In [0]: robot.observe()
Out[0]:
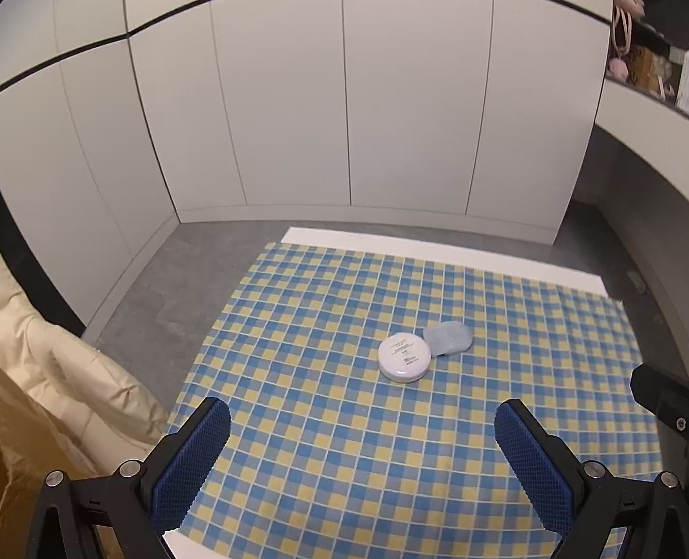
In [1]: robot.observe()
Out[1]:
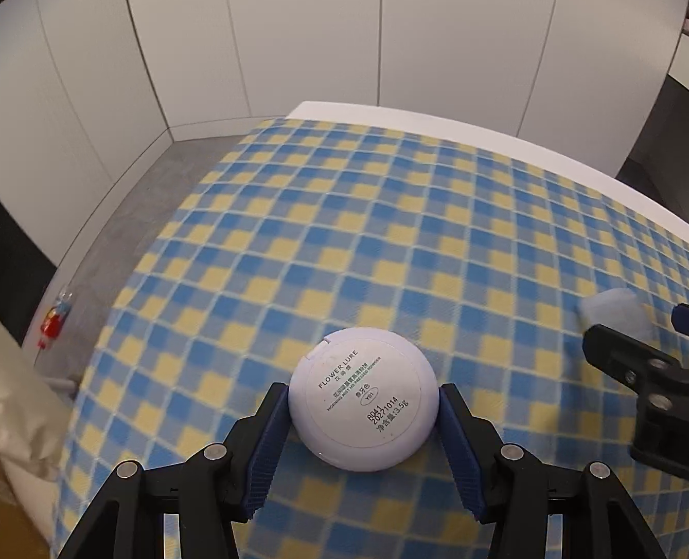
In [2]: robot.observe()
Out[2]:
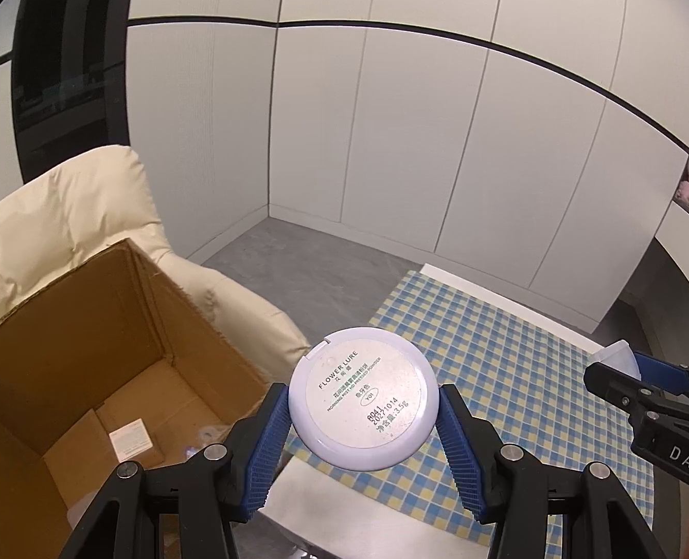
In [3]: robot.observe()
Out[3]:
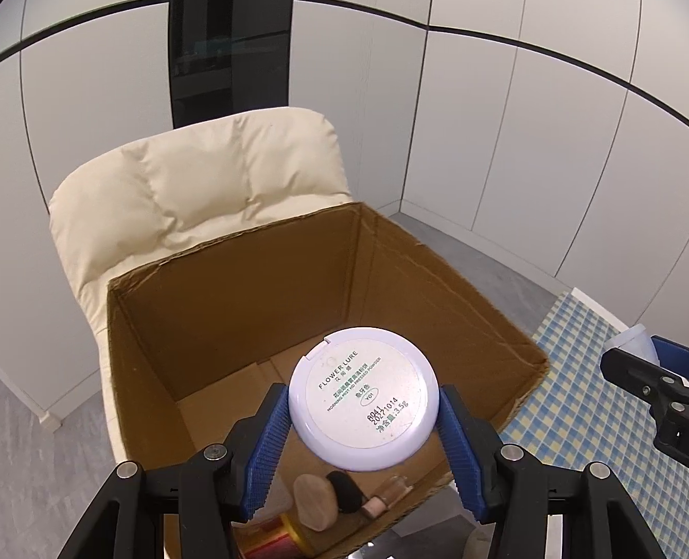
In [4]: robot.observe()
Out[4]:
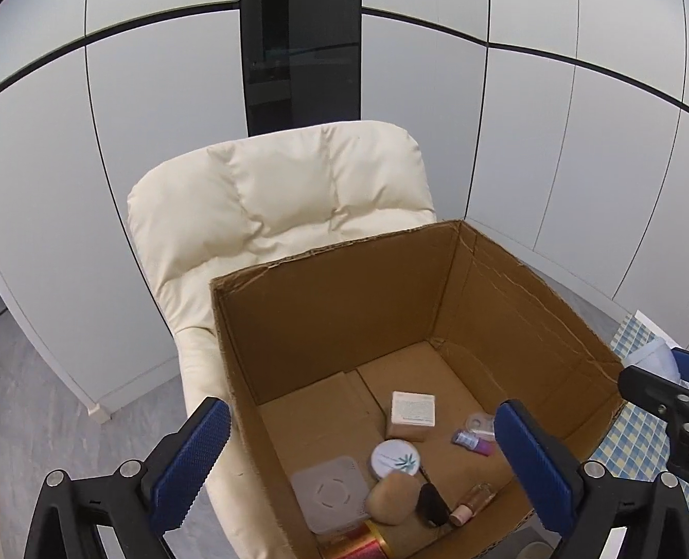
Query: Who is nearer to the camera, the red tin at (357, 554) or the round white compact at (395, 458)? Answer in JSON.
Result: {"answer": "red tin"}
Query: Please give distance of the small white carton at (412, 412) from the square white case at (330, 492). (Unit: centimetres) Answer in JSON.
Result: {"answer_cm": 13.1}
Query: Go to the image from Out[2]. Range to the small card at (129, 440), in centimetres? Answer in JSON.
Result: {"answer_cm": 27.0}
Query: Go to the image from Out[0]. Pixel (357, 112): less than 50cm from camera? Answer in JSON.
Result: {"answer": false}
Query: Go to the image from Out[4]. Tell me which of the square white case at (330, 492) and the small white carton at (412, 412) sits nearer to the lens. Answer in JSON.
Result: {"answer": "square white case"}
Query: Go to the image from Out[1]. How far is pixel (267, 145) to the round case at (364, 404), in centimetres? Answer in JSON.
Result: {"answer_cm": 20.7}
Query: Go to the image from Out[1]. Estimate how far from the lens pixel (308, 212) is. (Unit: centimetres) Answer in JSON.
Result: {"answer_cm": 18.0}
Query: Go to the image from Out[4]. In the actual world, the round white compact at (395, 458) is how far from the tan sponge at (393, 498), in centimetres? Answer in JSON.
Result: {"answer_cm": 5.8}
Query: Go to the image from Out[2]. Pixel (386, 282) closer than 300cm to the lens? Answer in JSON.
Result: {"answer": true}
